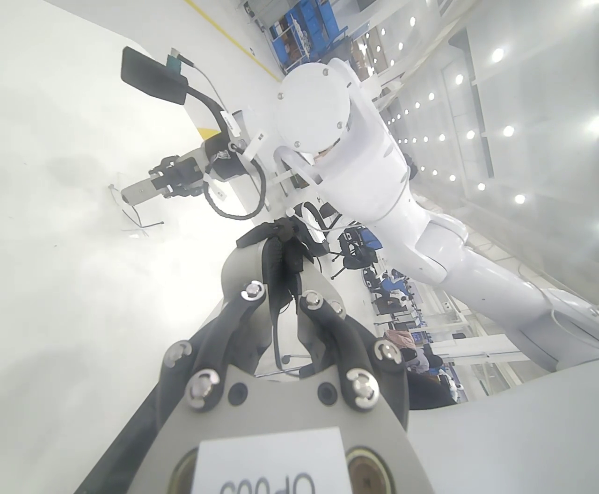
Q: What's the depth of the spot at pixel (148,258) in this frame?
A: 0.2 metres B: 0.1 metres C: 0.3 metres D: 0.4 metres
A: D
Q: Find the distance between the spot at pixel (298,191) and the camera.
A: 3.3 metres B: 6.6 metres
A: A
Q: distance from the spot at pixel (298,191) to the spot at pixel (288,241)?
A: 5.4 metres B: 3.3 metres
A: B
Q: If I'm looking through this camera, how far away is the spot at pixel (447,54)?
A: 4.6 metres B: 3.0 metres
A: A
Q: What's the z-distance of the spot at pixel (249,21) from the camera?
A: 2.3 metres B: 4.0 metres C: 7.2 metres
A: B
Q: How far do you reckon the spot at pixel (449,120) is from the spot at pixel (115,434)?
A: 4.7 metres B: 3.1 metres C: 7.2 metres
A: C
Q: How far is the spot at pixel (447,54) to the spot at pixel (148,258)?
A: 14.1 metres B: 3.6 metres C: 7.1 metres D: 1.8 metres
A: C
